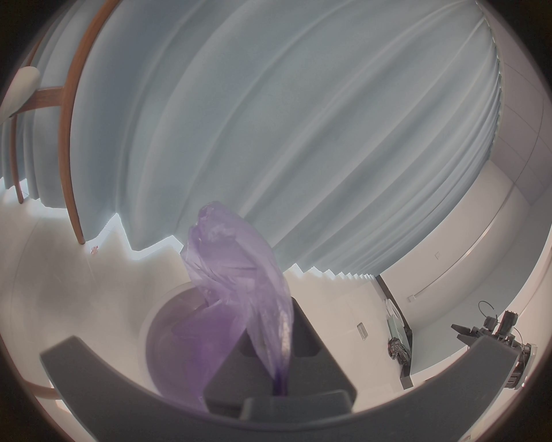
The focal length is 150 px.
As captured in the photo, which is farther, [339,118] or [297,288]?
[297,288]

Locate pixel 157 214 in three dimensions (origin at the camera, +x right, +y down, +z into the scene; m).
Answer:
(-0.287, -0.016, 0.302)

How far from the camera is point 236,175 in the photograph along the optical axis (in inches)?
10.73

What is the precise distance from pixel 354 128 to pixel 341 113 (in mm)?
48

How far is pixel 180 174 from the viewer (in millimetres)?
267

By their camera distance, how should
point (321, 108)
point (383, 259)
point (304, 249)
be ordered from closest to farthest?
point (321, 108)
point (304, 249)
point (383, 259)

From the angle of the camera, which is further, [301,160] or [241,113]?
[301,160]

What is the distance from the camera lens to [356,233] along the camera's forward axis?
63.9 cm

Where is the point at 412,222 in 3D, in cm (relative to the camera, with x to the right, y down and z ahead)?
(98.5, 0.5, 84.2)

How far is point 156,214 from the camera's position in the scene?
0.300m

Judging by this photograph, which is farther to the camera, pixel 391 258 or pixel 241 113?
pixel 391 258

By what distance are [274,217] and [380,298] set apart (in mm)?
1893

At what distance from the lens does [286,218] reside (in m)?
0.401

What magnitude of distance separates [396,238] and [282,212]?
3.556ft

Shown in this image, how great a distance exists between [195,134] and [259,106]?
0.123 metres

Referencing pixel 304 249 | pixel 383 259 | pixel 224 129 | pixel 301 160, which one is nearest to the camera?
pixel 224 129

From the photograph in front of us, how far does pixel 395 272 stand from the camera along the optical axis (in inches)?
63.90

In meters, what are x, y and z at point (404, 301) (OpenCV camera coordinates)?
(1.724, 1.071, 1.452)

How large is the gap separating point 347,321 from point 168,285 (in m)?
0.965

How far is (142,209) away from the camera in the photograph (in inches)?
9.81

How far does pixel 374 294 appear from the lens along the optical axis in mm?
1411

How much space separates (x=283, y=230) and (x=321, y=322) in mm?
586

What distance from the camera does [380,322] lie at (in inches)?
40.55
